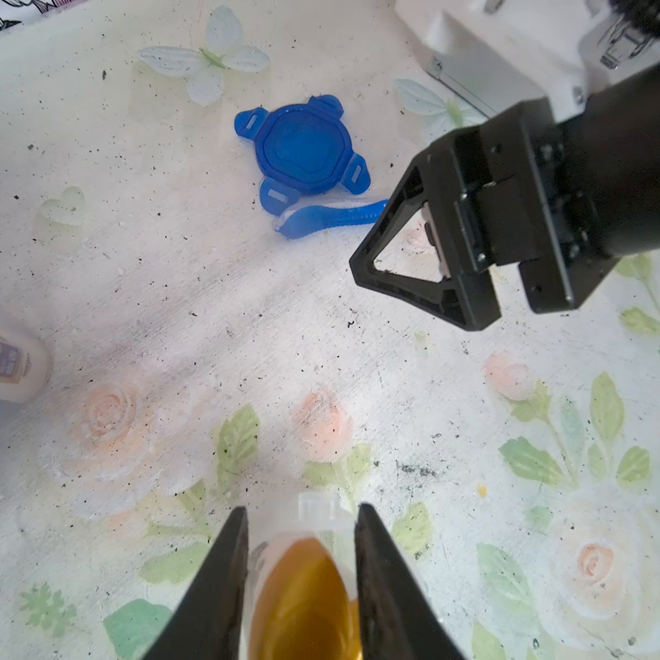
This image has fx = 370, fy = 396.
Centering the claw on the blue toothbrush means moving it 0.5 cm right and 2.0 cm up.
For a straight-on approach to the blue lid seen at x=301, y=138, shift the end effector 0.4 cm left and 7.4 cm up.
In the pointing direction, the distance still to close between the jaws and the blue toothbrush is 24.5 cm.
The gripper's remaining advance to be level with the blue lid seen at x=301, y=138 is 30.4 cm.
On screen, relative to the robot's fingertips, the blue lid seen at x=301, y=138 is higher.
